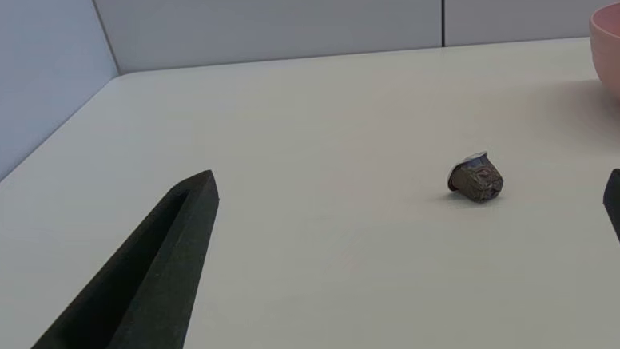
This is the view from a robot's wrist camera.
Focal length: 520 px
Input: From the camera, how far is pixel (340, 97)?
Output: Somewhere near 53.0cm.
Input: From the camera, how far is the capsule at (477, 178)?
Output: Somewhere near 33.4cm.
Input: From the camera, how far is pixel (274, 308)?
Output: Somewhere near 28.6cm.
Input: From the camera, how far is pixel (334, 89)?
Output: Somewhere near 55.0cm.
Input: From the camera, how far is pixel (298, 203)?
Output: Somewhere near 37.3cm.
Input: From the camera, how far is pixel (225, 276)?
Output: Somewhere near 31.6cm.
